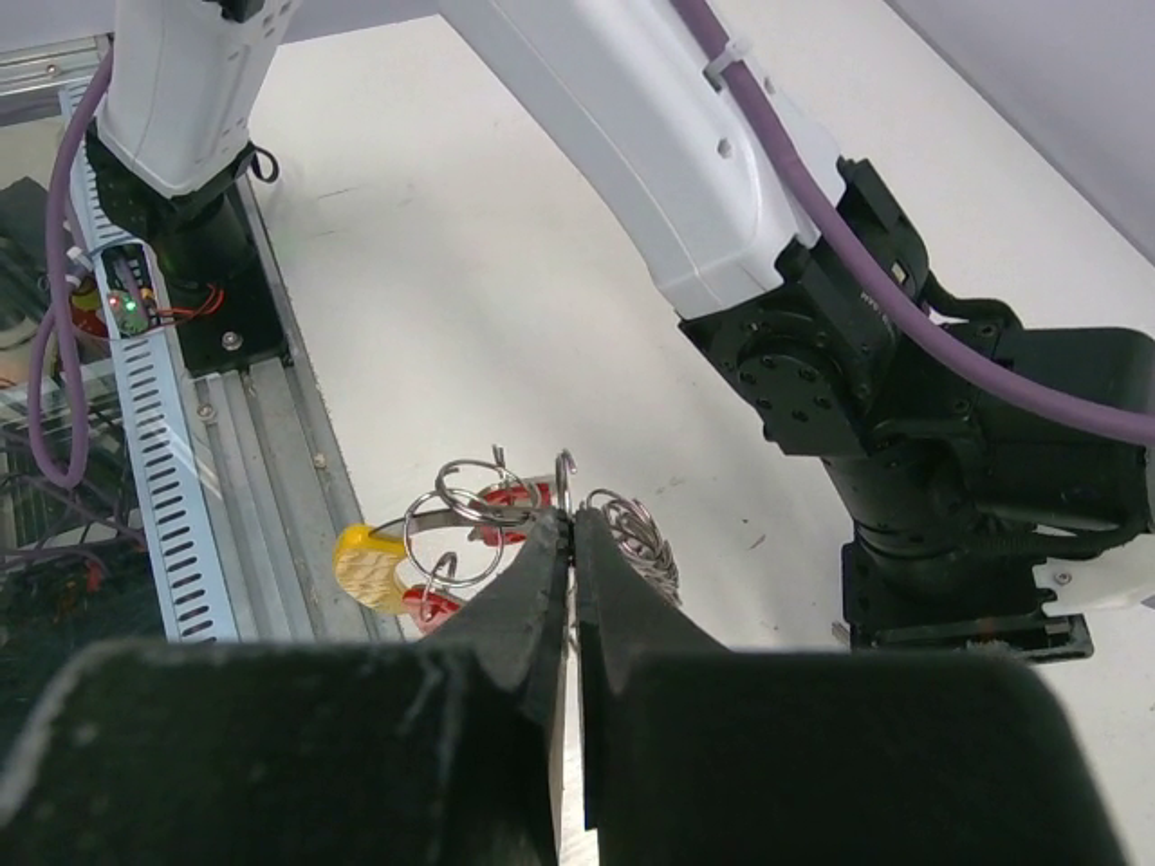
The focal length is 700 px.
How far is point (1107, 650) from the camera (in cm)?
45.2
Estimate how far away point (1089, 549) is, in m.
0.25
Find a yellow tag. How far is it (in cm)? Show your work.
Pixel: (367, 558)
Opposite edges: (334, 570), (396, 570)
Size in pixels = 396 - 334 = 62 px
Actual size ≈ 1.6 cm
Distance = focal length × actual size / size in pixels = 700 × 1.6 / 62 = 18.1 cm
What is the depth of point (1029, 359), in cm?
23.2
